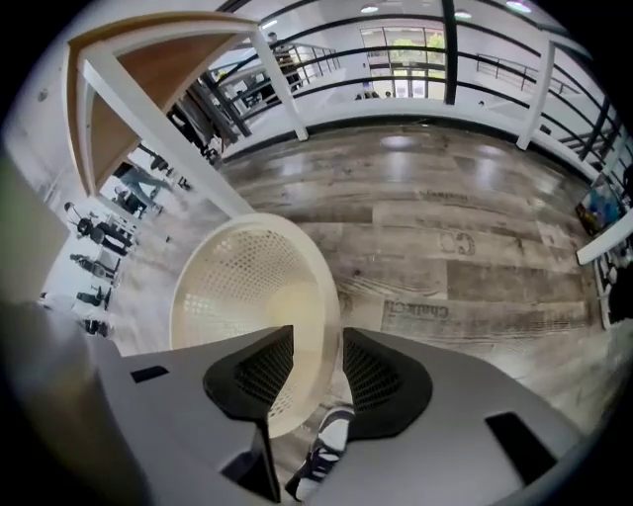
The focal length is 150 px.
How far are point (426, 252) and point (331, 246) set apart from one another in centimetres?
25.7

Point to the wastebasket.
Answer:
[248,297]

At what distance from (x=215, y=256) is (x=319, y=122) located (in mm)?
957

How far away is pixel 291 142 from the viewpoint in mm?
840

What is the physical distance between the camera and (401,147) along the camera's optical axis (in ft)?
1.715

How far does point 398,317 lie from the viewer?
11.81 inches

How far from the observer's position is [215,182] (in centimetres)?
31.1

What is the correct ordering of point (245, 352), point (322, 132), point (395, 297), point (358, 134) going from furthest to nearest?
1. point (322, 132)
2. point (358, 134)
3. point (395, 297)
4. point (245, 352)

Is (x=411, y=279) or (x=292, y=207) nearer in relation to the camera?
(x=411, y=279)

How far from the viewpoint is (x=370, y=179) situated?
0.493 metres

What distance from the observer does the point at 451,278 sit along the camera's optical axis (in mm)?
288

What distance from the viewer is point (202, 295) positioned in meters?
0.209

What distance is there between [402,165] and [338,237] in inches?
15.43

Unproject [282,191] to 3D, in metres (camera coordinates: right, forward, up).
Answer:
(-0.157, 0.623, 0.276)

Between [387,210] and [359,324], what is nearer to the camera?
[359,324]

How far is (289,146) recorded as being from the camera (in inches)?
32.32

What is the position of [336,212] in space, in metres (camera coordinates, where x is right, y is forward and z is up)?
(0.062, 0.474, 0.132)

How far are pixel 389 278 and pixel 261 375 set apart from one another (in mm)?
344
